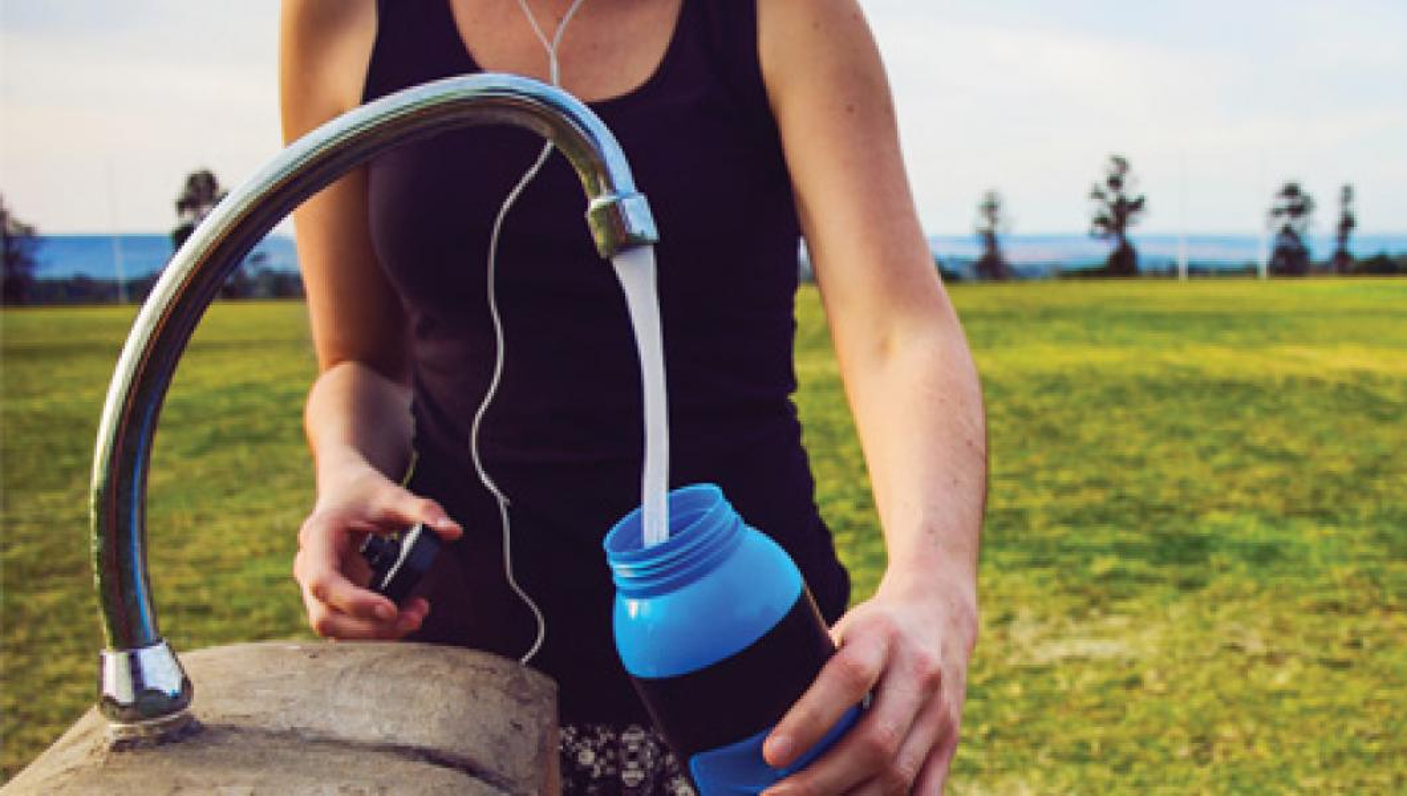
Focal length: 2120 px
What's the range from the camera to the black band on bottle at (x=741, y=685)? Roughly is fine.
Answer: around 81 cm
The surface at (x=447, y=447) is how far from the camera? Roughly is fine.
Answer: around 120 cm
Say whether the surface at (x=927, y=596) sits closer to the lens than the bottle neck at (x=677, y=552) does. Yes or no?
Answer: no
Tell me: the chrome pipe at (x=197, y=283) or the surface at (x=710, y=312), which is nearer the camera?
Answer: the chrome pipe at (x=197, y=283)
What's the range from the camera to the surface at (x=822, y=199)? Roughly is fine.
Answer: around 110 cm
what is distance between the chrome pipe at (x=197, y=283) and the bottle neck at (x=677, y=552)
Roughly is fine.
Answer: around 22 cm
